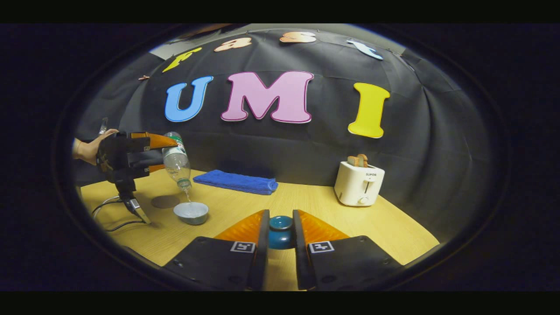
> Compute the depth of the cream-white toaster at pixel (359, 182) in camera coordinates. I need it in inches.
13.8 inches
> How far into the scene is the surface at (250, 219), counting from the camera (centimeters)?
11.8 centimeters
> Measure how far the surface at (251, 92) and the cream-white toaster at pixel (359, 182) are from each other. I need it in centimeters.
55.3 centimeters
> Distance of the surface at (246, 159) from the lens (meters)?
0.575 meters
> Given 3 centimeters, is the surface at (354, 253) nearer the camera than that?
no
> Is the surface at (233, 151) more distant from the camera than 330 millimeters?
yes
